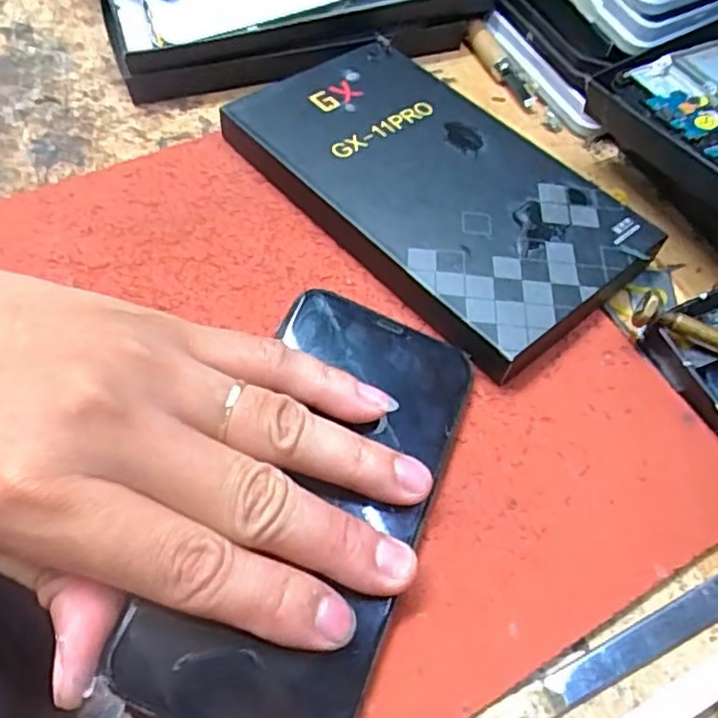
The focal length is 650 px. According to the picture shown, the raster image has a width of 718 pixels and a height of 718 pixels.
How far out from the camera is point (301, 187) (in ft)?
0.881

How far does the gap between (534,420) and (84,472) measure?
0.485 ft

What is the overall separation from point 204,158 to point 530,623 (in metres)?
0.230

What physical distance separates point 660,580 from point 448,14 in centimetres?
27.5

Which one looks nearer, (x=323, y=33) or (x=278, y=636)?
(x=278, y=636)

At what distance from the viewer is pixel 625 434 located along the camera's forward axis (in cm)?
22.8

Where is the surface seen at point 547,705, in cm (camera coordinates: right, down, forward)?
(5.4, 9.9, 18.6)

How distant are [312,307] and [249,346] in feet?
0.121

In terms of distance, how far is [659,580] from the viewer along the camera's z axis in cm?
20.3

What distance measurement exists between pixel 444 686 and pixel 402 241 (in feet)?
0.496

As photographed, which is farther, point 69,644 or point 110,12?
point 110,12

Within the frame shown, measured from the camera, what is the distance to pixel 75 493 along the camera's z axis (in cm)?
16.0

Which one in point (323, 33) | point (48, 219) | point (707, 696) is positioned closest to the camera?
point (707, 696)

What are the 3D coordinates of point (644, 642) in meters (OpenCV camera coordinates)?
(0.087, 0.086, 0.197)

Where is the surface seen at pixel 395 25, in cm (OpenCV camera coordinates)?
(1.8, -16.6, 32.2)

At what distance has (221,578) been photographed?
6.55 inches

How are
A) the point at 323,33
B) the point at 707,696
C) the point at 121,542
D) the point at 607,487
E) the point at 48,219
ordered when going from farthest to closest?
the point at 323,33 → the point at 48,219 → the point at 607,487 → the point at 707,696 → the point at 121,542

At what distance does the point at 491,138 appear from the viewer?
28.4 centimetres

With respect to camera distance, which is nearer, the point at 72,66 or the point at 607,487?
the point at 607,487

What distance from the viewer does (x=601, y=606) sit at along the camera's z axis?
199 millimetres

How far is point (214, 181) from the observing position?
28.4 cm

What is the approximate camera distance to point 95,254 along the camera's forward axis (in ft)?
0.859

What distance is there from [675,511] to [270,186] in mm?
203
